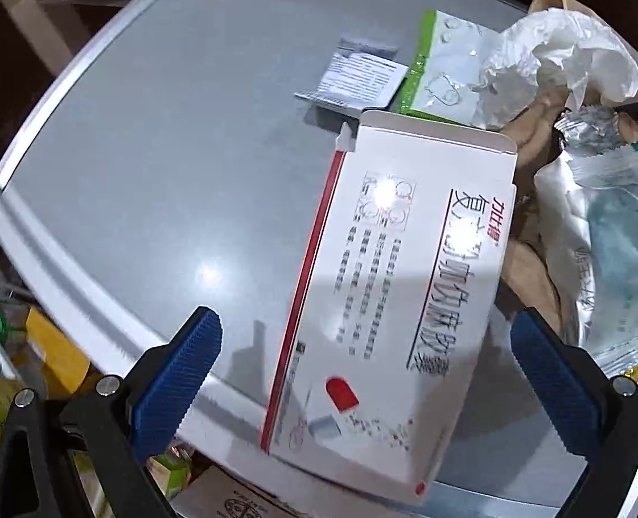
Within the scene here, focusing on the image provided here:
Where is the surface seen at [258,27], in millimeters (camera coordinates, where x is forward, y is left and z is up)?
(219, 51, 171)

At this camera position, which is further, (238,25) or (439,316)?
(238,25)

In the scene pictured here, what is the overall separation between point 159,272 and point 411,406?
0.465 ft

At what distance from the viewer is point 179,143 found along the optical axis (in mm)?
197

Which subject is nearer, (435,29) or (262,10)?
(435,29)

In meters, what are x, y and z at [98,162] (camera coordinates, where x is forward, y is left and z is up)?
(0.201, 0.155, 0.060)

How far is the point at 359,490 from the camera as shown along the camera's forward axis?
0.409 feet

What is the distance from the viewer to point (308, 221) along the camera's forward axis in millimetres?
177

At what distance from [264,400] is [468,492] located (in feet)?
0.362

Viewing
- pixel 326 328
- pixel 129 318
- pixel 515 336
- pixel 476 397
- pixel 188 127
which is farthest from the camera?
pixel 188 127

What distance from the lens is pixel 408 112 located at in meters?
0.177

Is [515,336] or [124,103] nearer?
[515,336]

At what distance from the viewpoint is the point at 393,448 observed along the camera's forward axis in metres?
0.112

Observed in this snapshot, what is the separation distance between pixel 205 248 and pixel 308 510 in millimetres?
137

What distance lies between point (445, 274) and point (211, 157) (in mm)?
147

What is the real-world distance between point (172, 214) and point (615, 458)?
210 millimetres

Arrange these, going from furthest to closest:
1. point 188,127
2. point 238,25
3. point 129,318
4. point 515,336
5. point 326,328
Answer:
point 238,25 → point 188,127 → point 129,318 → point 326,328 → point 515,336

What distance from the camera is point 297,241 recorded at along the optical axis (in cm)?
17.5

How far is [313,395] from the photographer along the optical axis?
123 millimetres

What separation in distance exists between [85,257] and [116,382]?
0.487 ft

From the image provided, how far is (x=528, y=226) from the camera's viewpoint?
0.413 feet

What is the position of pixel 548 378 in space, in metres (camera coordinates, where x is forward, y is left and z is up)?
(0.077, -0.062, -0.036)

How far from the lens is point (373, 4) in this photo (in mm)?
217
